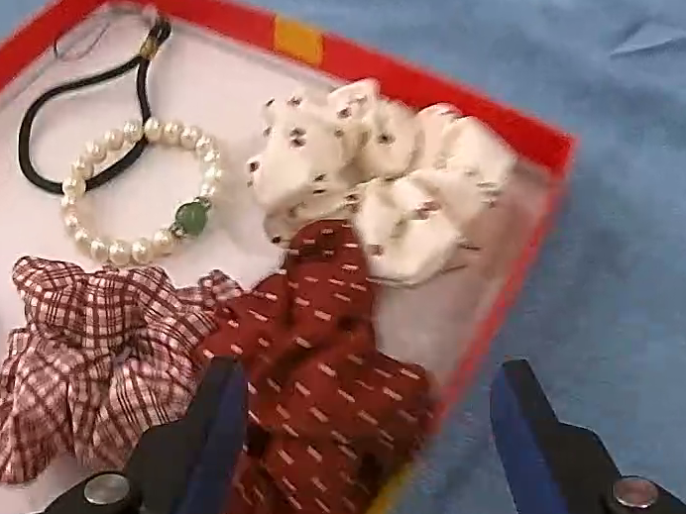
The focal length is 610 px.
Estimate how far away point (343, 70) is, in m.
0.247
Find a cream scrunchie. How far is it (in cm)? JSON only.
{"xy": [407, 176], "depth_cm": 19.2}
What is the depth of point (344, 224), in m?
0.183
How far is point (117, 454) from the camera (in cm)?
15.3
